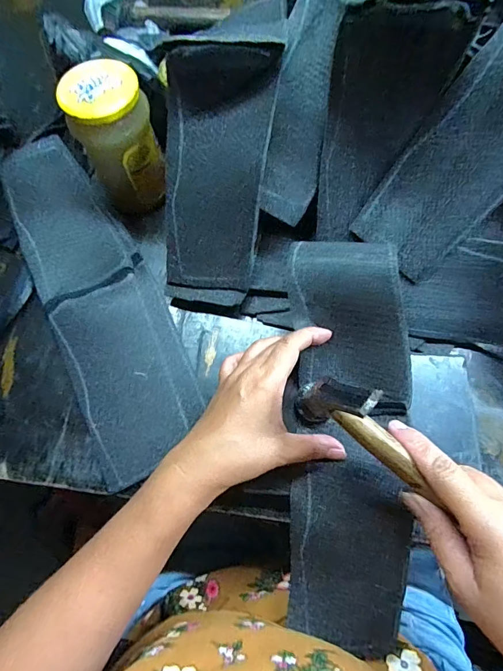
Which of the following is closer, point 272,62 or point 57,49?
point 272,62

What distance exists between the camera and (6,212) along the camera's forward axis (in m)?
0.454

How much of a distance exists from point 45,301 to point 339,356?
0.303 metres

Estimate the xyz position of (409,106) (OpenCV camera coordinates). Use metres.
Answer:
(0.130, -0.189, 0.324)

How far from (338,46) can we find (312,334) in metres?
0.218

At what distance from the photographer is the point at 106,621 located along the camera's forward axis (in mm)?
267

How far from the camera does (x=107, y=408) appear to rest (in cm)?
37.4

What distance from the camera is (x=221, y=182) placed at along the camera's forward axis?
1.161 ft

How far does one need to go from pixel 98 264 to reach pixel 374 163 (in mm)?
294

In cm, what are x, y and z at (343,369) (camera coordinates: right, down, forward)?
(8.2, 3.0, 35.0)

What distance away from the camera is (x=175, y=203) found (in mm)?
371

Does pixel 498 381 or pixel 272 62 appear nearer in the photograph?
pixel 272 62

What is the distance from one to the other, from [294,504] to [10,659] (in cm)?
21.4

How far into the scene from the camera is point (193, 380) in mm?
384

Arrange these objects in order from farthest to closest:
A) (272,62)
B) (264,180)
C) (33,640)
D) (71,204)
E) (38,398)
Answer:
(71,204) > (38,398) > (264,180) > (272,62) > (33,640)

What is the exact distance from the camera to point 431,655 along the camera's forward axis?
1.126 ft

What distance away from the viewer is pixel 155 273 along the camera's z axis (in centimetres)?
42.3

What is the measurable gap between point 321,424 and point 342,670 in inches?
6.41

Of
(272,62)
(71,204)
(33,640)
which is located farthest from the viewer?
(71,204)

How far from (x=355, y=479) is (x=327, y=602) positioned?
0.105 m

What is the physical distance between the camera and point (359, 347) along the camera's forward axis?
34.0cm

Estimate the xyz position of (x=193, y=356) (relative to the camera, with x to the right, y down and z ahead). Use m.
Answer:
(-0.059, 0.021, 0.395)

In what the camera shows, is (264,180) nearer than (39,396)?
Yes
